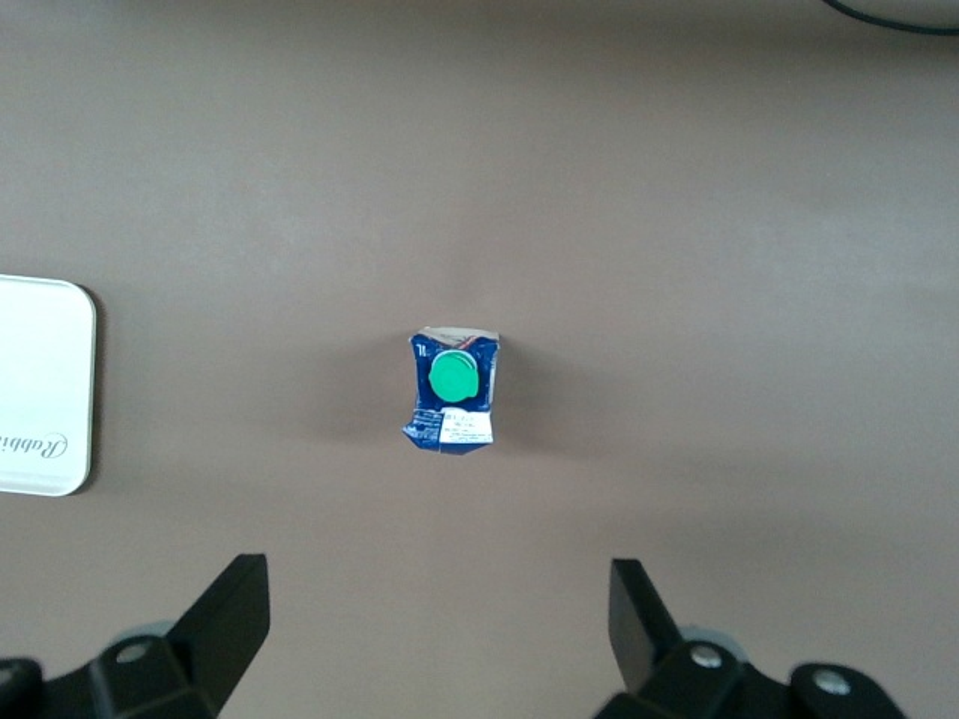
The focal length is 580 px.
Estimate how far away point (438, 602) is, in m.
0.60
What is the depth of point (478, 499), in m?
0.59
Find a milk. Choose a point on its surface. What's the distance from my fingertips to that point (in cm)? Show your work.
Where the fingertips would meet: at (445, 572), depth ≈ 16.4 cm
Milk: at (450, 394), depth ≈ 38.8 cm
Ahead = object depth − fingertip depth = 38.8 − 16.4 = 22.4 cm
Right of the fingertips ≈ -1.1 cm
Down from the fingertips ≈ -3.8 cm
Total distance = √(ahead² + right² + down²) = √(22.4² + (-1.1)² + (-3.8)²) = 22.7 cm
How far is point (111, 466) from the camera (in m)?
0.59
